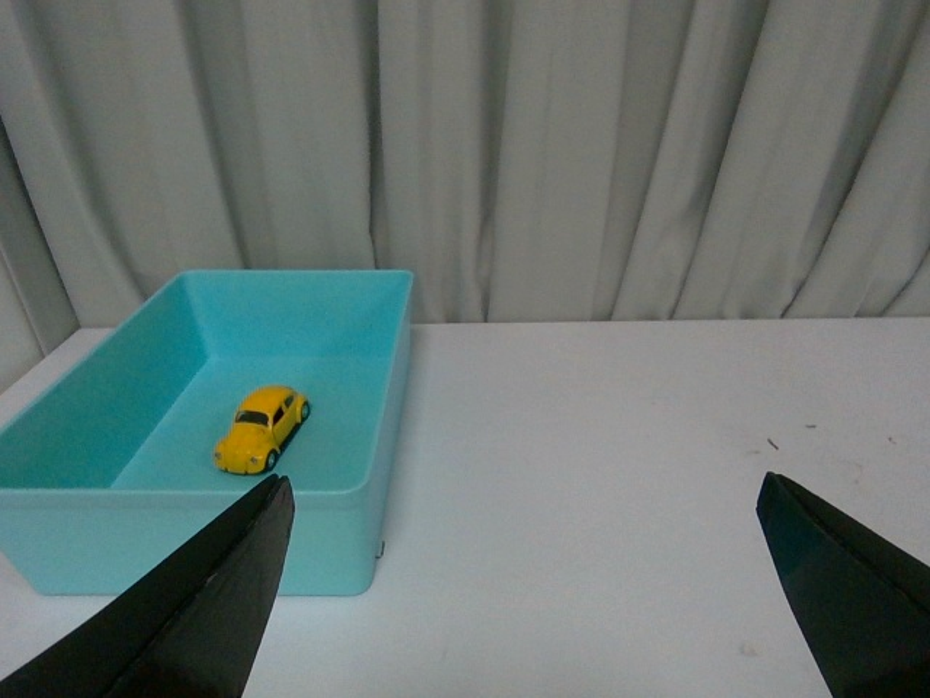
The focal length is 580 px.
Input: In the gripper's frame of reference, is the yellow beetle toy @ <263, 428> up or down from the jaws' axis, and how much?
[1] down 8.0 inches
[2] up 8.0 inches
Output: 1
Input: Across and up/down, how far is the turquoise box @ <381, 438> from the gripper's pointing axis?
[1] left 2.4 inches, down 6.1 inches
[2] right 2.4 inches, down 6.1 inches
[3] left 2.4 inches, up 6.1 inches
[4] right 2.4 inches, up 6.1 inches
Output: 1
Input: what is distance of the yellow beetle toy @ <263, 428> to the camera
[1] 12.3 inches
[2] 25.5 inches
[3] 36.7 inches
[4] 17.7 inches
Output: 4
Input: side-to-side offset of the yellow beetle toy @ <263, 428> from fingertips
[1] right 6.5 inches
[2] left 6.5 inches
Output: 2
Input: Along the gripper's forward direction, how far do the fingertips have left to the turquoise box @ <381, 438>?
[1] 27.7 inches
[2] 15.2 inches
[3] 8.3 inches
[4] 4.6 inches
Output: 3
